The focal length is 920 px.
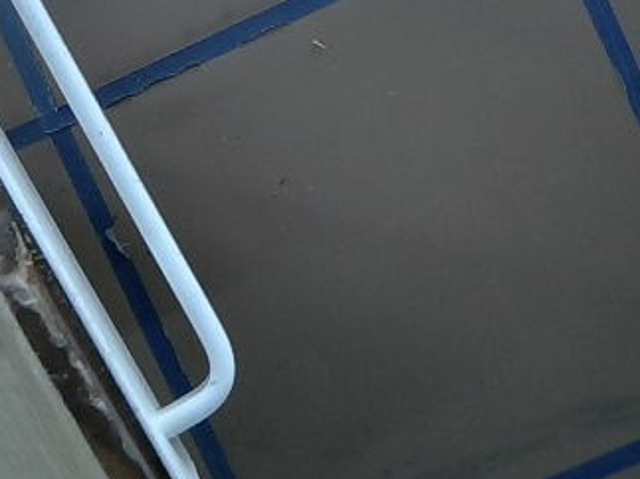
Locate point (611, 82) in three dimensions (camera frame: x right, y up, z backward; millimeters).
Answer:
(124, 68, -402)

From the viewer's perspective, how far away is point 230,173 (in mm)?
405

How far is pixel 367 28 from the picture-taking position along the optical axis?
0.399 m

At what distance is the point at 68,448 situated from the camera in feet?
0.990

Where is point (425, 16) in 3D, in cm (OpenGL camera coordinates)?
(4.5, 9.7, -39.9)

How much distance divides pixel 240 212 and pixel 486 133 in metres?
0.112

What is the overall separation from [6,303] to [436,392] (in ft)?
0.752

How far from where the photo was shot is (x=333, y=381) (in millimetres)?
412

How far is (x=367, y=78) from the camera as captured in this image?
1.316ft

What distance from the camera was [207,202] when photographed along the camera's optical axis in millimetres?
406

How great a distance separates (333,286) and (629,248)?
128mm

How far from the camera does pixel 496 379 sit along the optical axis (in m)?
0.412

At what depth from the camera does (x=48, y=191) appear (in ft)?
1.332

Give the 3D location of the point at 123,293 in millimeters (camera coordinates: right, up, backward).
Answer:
(-88, -25, -410)

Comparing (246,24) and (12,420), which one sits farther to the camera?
(246,24)

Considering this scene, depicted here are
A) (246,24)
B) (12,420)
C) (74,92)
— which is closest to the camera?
(74,92)

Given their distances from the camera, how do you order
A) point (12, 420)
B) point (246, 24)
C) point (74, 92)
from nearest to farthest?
point (74, 92) < point (12, 420) < point (246, 24)

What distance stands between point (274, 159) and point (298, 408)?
11.1 centimetres

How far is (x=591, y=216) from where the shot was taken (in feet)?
1.334

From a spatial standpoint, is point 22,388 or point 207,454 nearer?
point 22,388

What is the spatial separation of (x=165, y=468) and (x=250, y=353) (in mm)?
155

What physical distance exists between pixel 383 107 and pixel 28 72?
0.159 m

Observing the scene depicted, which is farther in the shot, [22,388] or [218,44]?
[218,44]
